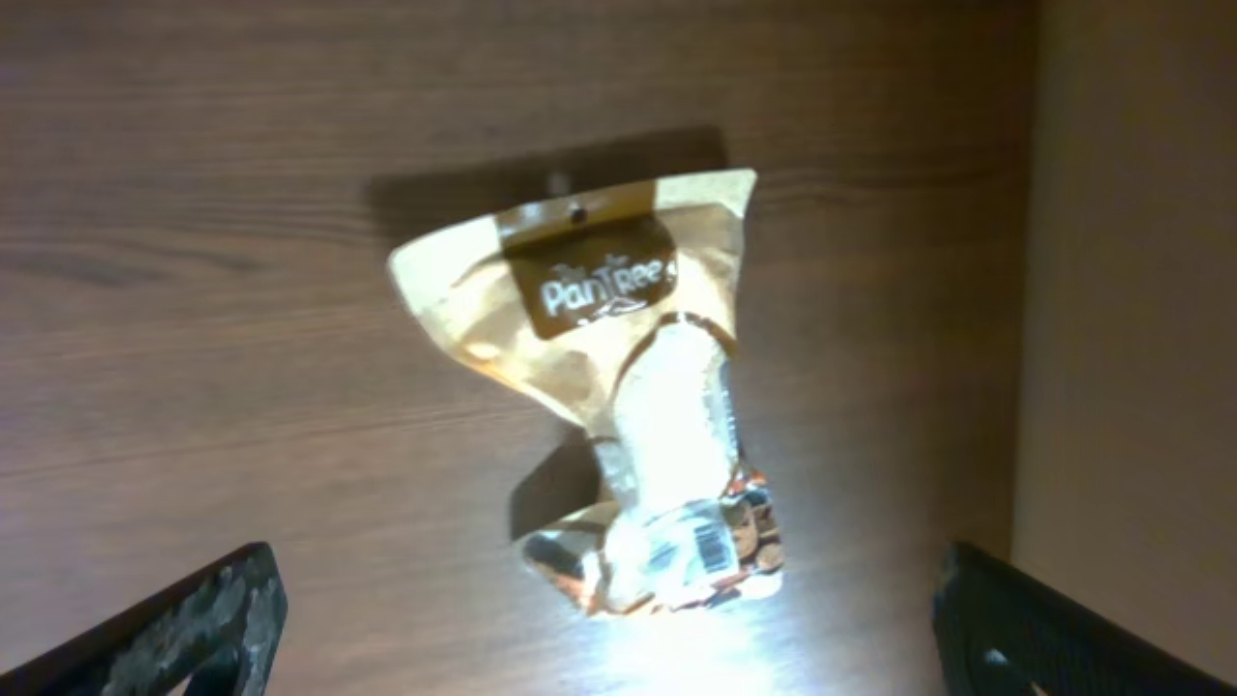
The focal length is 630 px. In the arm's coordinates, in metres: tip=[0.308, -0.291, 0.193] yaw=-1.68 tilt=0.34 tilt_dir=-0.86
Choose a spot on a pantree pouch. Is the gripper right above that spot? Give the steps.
Pantree pouch: pixel (569, 290)
Where the gripper would land: (518, 359)
Gap right in the picture ≈ 0.020 m
Gap up in the picture ≈ 0.026 m
Picture right, in the arm's axes = (cos(yaw), sin(yaw)) = (cos(-1.68), sin(-1.68)) = (-0.109, -0.994)
Picture up, in the arm's axes = (-sin(yaw), cos(yaw)) = (0.994, -0.109)
Move = gap right × picture right + gap up × picture up = 0.020 × (-0.109, -0.994) + 0.026 × (0.994, -0.109) = (0.024, -0.023) m
Target = tip + move = (0.308, -0.291) + (0.024, -0.023) = (0.332, -0.314) m
Distance to move = √(0.024² + (-0.023)²) = 0.033 m
Lined up (within 0.02 m)? 0.033 ≥ 0.02, so no
